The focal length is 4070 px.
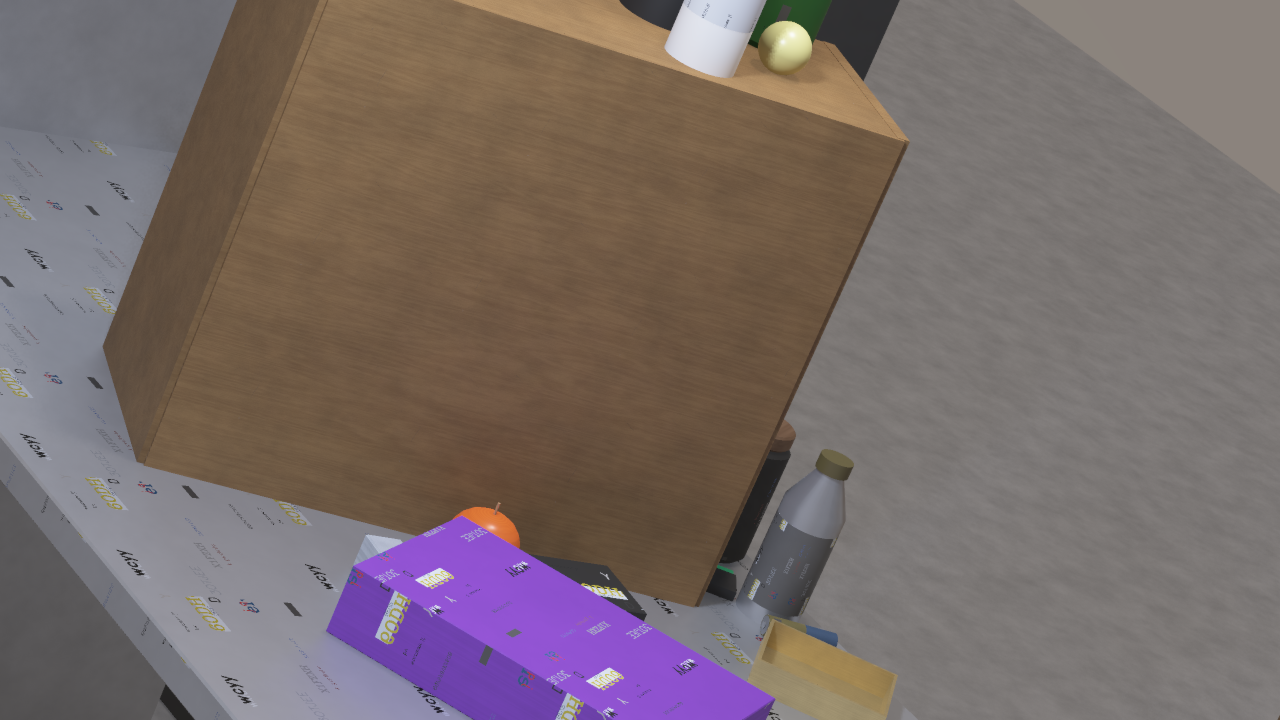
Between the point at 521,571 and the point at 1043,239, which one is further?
the point at 1043,239

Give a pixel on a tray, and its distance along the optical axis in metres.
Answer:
[820, 677], 3.373 metres

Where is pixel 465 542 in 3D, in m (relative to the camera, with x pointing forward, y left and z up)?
(3.185, 0.137, -0.143)

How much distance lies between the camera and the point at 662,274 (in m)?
3.265

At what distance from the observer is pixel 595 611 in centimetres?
316.4

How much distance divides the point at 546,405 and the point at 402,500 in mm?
140

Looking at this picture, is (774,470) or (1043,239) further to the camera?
(1043,239)

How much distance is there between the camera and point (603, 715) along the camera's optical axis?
300.0 centimetres

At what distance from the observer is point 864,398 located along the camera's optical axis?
6466mm

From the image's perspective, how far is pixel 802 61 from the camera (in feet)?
10.764

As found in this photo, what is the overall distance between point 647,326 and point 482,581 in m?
0.280

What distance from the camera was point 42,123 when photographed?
381.8cm

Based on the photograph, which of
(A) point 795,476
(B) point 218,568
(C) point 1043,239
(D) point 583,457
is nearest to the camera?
(B) point 218,568

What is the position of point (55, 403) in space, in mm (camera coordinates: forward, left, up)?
(3268, 469, -35)

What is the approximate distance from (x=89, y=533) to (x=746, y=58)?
66.9 cm

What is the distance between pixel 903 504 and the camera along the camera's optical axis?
609.5 cm

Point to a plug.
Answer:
[723,583]

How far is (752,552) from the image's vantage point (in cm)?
567.7

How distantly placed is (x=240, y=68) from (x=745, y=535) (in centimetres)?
62.2
